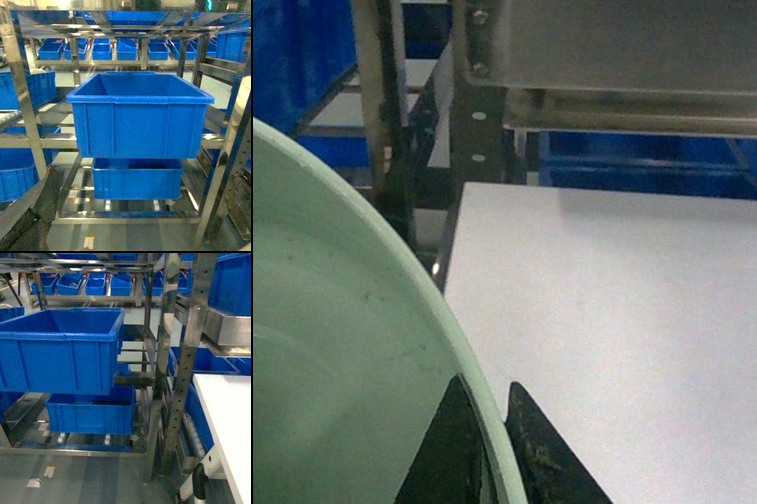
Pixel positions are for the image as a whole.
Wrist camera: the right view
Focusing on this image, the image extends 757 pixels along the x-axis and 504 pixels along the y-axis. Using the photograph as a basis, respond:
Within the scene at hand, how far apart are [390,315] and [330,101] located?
0.903 m

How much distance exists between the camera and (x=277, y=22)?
69.9cm

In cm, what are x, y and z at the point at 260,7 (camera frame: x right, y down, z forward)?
(-25.9, -26.1, 63.9)

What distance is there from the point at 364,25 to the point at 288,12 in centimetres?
22.1

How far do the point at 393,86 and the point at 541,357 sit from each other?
32.9 centimetres

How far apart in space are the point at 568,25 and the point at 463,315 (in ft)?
0.690

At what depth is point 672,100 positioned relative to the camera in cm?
48.1

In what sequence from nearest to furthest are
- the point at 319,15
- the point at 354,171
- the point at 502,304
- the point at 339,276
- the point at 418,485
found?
the point at 418,485, the point at 339,276, the point at 502,304, the point at 354,171, the point at 319,15

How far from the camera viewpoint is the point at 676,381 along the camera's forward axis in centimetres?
40.9

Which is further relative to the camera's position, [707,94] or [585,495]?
[707,94]

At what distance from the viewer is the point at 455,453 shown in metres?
0.078

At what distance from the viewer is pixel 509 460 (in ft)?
0.245

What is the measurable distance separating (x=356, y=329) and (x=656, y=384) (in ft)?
1.087

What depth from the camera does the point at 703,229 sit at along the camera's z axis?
52.3 centimetres

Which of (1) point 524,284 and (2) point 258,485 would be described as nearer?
(2) point 258,485

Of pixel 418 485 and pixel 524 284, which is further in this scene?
pixel 524 284

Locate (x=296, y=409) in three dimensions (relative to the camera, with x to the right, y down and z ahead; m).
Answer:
(-0.038, 0.029, 0.110)

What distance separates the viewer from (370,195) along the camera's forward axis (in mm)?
692

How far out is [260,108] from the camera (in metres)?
0.681

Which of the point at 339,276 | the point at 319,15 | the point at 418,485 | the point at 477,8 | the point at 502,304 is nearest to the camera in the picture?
the point at 418,485

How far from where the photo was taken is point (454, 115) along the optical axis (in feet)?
2.136

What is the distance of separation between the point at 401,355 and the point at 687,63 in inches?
15.62

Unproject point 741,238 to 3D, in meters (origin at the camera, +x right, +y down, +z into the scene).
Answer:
(0.185, -0.010, 0.517)
